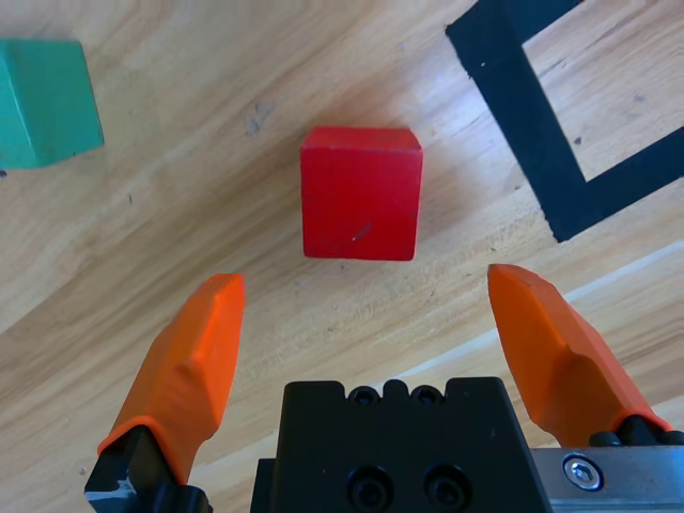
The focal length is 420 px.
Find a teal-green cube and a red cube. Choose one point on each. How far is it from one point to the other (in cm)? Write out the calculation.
Teal-green cube: at (48, 109), depth ≈ 14.6 cm
Red cube: at (361, 173), depth ≈ 13.7 cm
Gap in the image plane ≈ 11.2 cm
Depth gap = 14.6 - 13.7 = 0.9 cm
Total distance = √(gap in the image plane² + depth gap²) = √(11.2² + 0.9²) = 11.2 cm
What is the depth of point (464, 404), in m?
0.075
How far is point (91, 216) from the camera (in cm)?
19.6
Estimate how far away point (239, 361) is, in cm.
22.9
